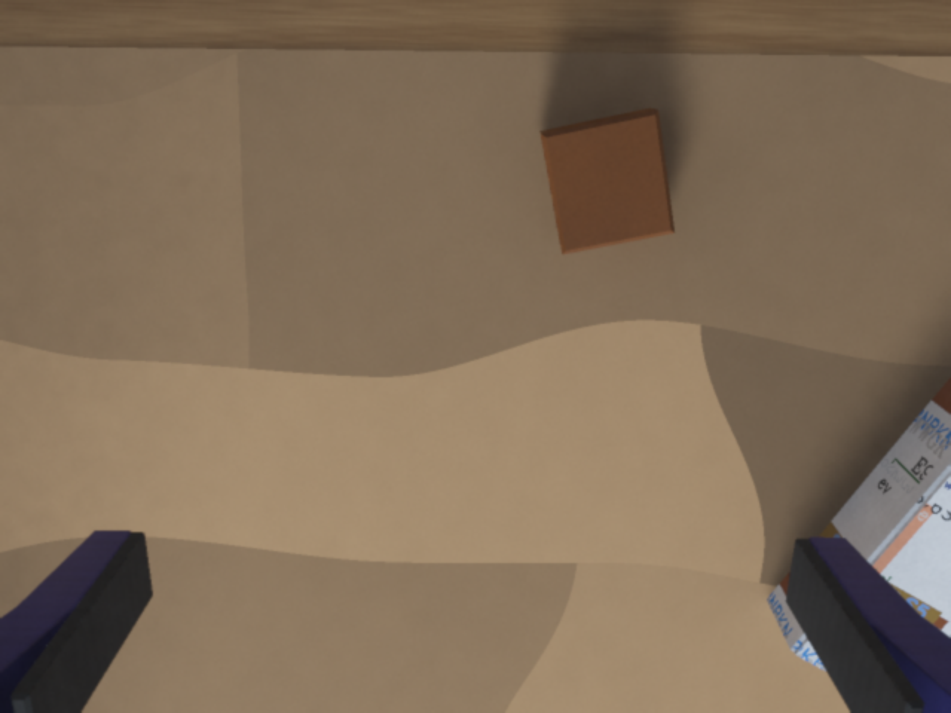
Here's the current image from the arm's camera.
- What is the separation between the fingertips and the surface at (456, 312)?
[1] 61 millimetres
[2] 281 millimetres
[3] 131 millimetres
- [1] 61 millimetres
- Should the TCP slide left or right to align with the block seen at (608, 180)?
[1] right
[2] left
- [1] right
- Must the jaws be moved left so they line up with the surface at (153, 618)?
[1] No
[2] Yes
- [2] Yes
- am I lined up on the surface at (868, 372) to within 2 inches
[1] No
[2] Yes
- [1] No
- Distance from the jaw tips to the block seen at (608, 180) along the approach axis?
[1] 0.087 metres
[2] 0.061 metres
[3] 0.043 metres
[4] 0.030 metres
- [3] 0.043 metres
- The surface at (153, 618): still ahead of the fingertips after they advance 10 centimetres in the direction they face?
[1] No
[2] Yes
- [1] No
